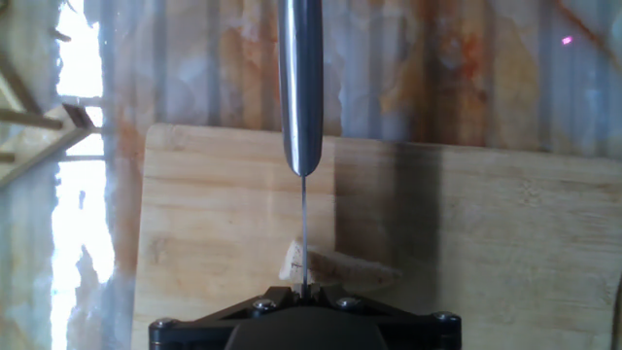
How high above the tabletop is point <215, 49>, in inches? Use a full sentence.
Point <215, 49> is 0 inches above the tabletop.

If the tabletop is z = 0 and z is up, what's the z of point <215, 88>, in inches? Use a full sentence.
Measured up from the tabletop, point <215, 88> is at 0 inches.

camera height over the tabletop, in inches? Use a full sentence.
The camera is 13 inches above the tabletop.

